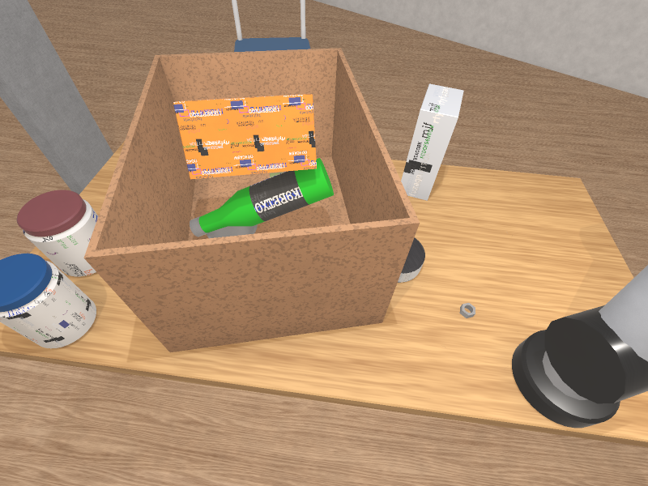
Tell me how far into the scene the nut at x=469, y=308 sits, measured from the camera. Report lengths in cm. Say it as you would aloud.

Fifty-one centimetres.

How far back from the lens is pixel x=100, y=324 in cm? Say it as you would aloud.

Forty-eight centimetres.

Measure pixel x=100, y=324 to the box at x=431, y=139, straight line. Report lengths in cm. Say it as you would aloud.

Fifty-eight centimetres.

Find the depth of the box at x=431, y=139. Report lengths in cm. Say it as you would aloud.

Fifty-six centimetres.

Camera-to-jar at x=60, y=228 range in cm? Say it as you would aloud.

Forty-five centimetres.

